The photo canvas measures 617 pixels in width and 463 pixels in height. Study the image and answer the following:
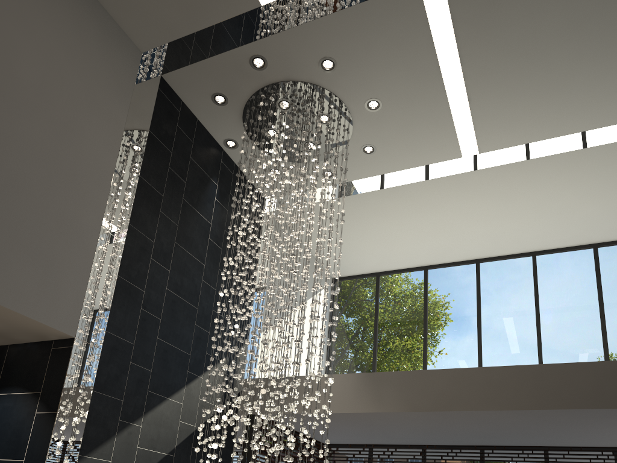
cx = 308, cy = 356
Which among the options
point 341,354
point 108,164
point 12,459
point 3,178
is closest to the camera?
point 3,178

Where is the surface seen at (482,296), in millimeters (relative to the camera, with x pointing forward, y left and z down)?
(8507, -2846, -973)

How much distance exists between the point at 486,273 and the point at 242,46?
5257 millimetres

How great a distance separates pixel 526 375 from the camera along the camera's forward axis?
5.59 metres

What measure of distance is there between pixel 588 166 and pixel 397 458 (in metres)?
4.77

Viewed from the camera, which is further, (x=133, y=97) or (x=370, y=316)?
(x=370, y=316)

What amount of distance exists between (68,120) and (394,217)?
4.72 metres

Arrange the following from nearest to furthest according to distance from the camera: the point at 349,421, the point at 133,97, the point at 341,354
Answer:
1. the point at 133,97
2. the point at 349,421
3. the point at 341,354

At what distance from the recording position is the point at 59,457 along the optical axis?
164 inches

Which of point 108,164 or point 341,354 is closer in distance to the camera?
point 108,164

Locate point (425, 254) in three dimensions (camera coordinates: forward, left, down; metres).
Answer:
(8.71, -1.97, -1.71)

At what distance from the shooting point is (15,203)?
3.96 m

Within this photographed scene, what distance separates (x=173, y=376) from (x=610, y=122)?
5.51m

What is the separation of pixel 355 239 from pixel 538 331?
3.19 metres

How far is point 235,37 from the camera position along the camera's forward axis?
5.10m

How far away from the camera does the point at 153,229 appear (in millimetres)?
5347

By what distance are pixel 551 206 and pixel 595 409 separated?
10.9 feet

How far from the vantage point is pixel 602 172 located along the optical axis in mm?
6494

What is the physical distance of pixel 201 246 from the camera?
6.09 m

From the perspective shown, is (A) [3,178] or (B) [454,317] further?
(B) [454,317]

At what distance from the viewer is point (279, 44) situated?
5137mm

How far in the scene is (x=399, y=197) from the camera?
731 cm

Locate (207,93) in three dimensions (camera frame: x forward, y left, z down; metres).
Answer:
(5.80, 1.13, -2.93)
